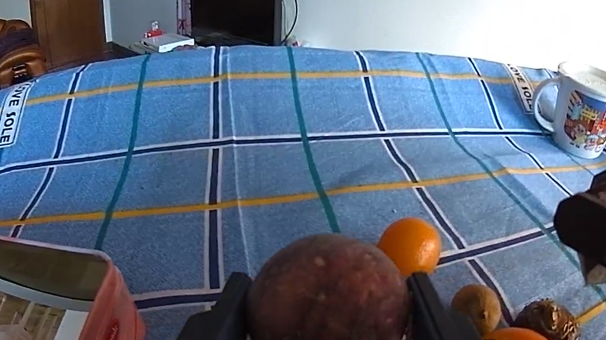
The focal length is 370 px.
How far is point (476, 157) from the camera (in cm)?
33.4
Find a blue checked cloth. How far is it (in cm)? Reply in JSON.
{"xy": [186, 165], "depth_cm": 28.3}
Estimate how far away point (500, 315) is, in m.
0.167
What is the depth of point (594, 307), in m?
0.183
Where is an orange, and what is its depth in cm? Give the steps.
Position in the image: (410, 241)
Edges: (393, 223), (434, 269)
Apparent size = sqrt((434 - 393)^2 + (269 - 223)^2) = 62 px
Actual size ≈ 3.4 cm
Depth = focal length * actual size / apparent size = 370 * 3.4 / 62 = 20.3 cm
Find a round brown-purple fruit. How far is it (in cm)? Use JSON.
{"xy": [330, 309], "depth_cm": 9.1}
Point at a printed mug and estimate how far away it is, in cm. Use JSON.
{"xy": [591, 97], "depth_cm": 32.5}
